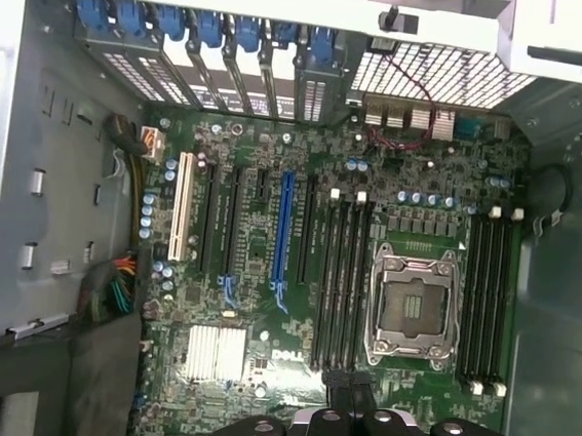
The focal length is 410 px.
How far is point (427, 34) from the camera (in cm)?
19.5
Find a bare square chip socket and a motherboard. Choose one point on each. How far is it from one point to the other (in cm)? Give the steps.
Bare square chip socket: at (412, 321), depth ~ 34.1 cm
Motherboard: at (315, 249), depth ~ 33.7 cm
Offset in the image plane ~ 10.1 cm
Depth offset = 34.1 - 33.7 = 0.4 cm
Straight-line distance = sqrt(offset in the image plane**2 + depth offset**2) = sqrt(10.1**2 + 0.4**2) = 10.1 cm
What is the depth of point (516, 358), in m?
0.342
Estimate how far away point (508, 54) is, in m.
0.209
